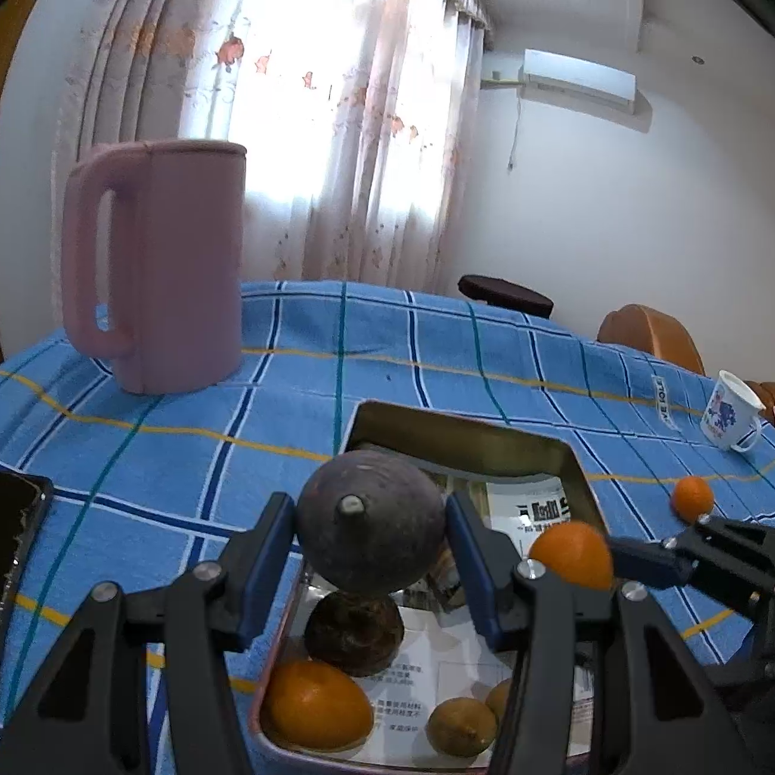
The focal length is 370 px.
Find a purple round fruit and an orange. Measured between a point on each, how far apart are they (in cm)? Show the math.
Purple round fruit: at (371, 517), depth ~ 10.0 cm
Orange: at (573, 550), depth ~ 11.0 cm
Gap in the image plane ~ 7.6 cm
Depth gap = 11.0 - 10.0 = 1.0 cm
Straight-line distance = sqrt(gap in the image plane**2 + depth gap**2) = sqrt(7.6**2 + 1.0**2) = 7.7 cm
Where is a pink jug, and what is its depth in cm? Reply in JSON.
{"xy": [172, 337], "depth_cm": 26.5}
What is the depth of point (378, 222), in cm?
156.4
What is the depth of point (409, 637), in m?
0.14
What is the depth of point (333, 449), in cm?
25.4
